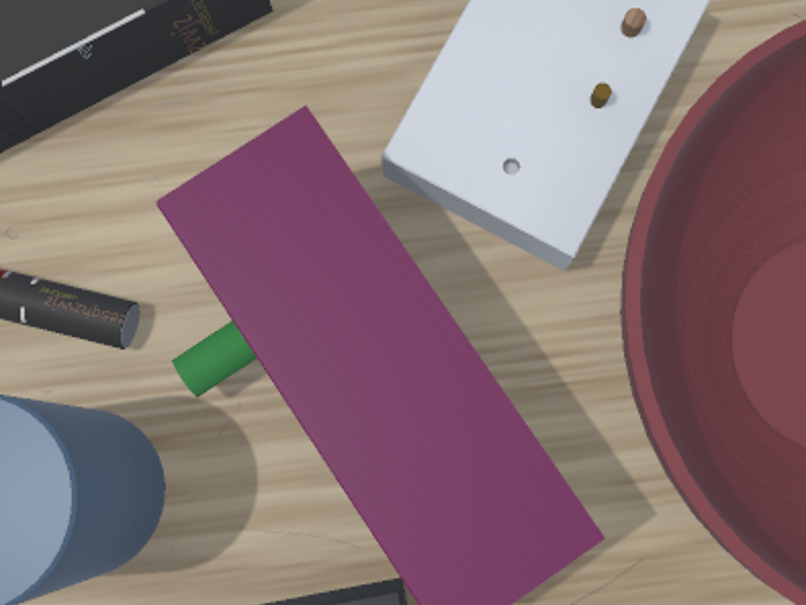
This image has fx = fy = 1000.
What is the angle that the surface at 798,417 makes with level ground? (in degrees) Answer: about 0°
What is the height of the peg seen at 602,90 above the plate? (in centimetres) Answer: about 0.7 centimetres
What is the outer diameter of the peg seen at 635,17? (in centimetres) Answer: about 0.6 centimetres
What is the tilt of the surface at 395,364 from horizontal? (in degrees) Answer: about 0°
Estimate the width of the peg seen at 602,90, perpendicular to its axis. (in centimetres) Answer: about 0.5 centimetres
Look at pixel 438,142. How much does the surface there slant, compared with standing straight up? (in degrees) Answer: about 90°
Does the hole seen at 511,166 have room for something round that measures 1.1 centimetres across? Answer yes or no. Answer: no
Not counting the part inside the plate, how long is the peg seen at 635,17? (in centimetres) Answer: about 0.7 centimetres
